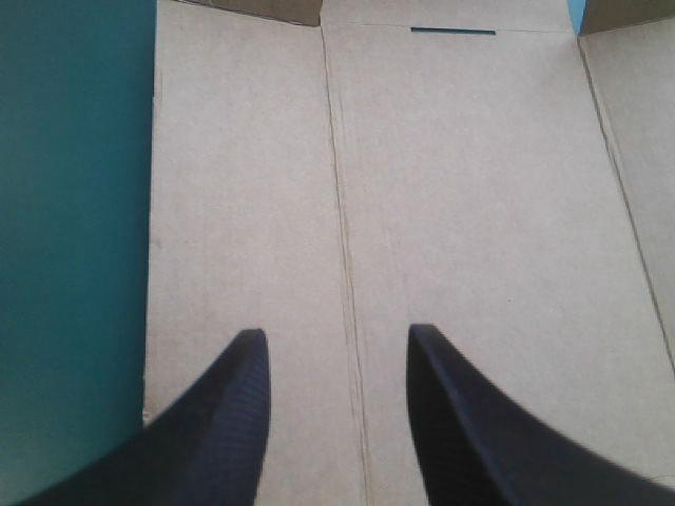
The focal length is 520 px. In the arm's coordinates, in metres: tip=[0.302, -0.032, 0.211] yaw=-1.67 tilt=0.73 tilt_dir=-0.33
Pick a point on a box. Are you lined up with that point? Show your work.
Box: pixel (454, 190)
Spot straight below the gripper: (281, 391)
Error right in the picture: about 0.099 m
Error up in the picture: about 0.108 m
Picture right, in the arm's axes = (cos(yaw), sin(yaw)) = (cos(-1.67), sin(-1.67)) = (-0.099, -0.995)
Picture up, in the arm's axes = (-sin(yaw), cos(yaw)) = (0.995, -0.099)
Move = error right * picture right + error up * picture up = 0.099 * (-0.099, -0.995) + 0.108 * (0.995, -0.099) = (0.098, -0.109) m
Goal = tip + move = (0.302, -0.032) + (0.098, -0.109) = (0.400, -0.141) m
Distance to move = sqrt(0.098^2 + (-0.109)^2) = 0.147 m
Lined up (within 0.02 m)? 0.147 >= 0.02, so no
